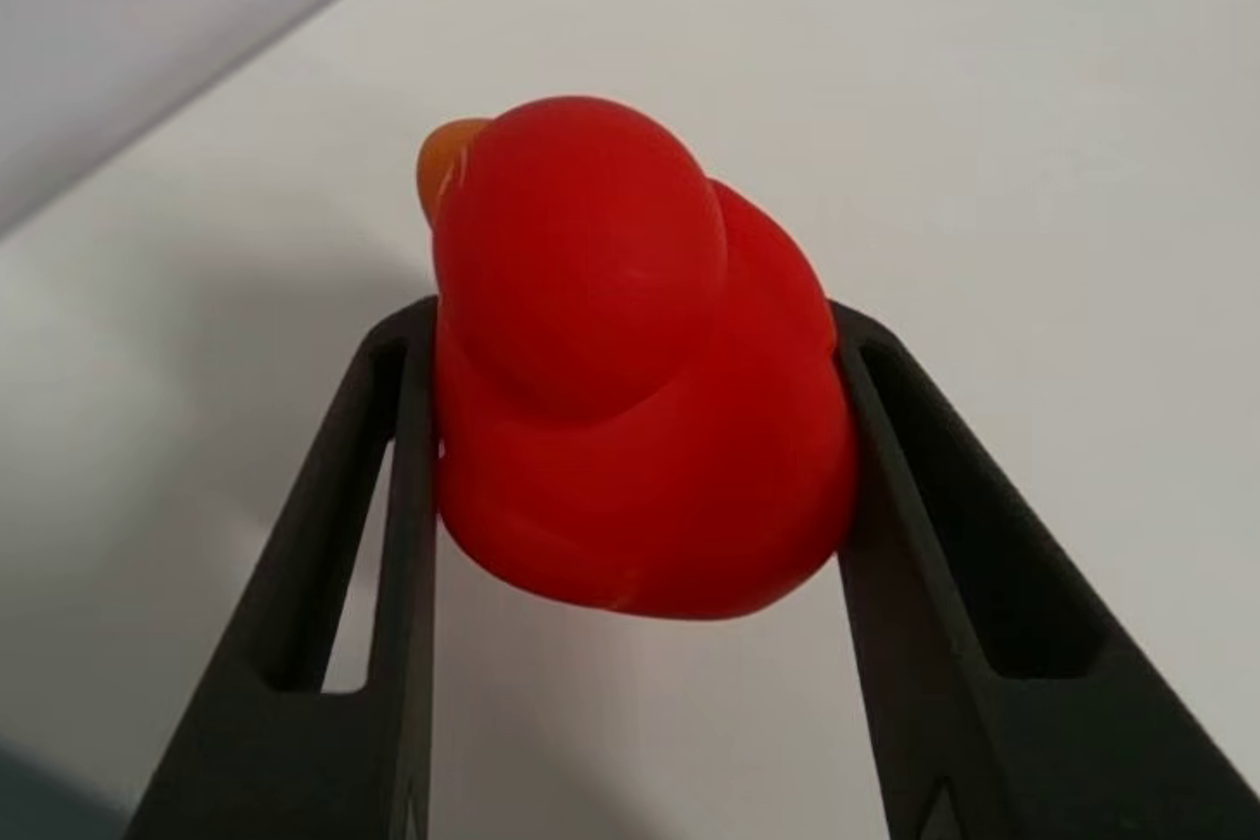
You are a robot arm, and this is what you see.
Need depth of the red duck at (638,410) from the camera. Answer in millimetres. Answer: Approximately 98 mm.
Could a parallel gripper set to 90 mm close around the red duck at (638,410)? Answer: Yes.
